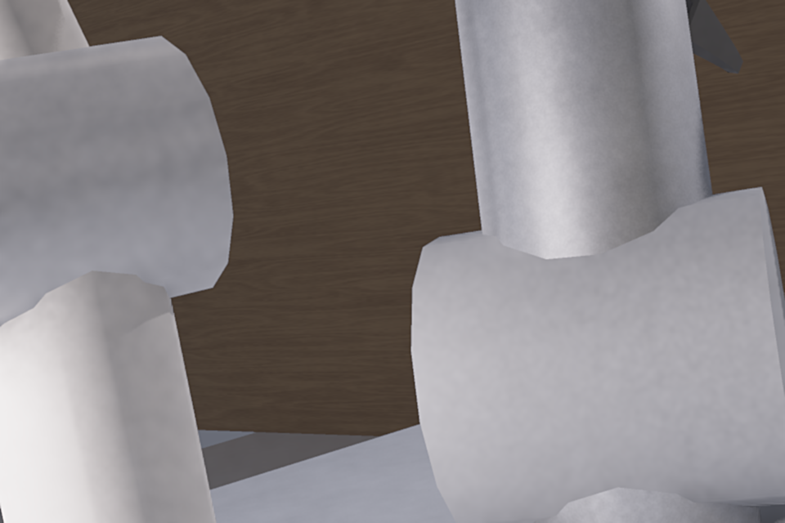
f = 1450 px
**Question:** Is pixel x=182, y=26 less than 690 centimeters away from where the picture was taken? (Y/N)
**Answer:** Y.

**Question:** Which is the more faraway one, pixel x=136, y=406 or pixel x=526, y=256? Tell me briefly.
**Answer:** Farther: pixel x=526, y=256

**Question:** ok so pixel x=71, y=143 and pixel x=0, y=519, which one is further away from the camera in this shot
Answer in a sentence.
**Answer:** It would be pixel x=0, y=519.

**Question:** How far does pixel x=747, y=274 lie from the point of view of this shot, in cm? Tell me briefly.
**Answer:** Roughly 42.4 centimeters from the viewpoint.

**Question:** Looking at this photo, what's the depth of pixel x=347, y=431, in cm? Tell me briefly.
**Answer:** Approximately 496.8 centimeters.

